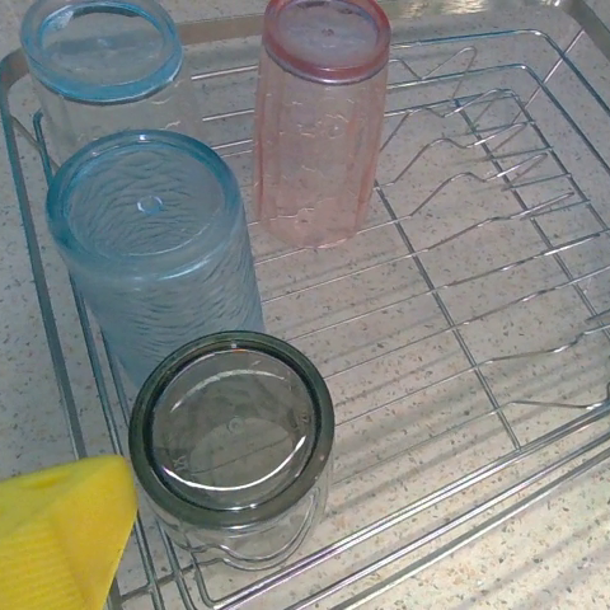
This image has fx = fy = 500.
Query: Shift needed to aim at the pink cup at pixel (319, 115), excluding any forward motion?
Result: 1.1 in to the left, then 1.8 in up
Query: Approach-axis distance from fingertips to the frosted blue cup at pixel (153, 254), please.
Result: roughly 3.4 in
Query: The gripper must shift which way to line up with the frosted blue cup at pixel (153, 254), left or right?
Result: left
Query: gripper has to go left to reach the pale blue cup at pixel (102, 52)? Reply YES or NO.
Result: YES
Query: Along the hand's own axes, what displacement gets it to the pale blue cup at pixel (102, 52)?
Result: 4.4 in to the left, then 2.9 in up, then 6.2 in forward
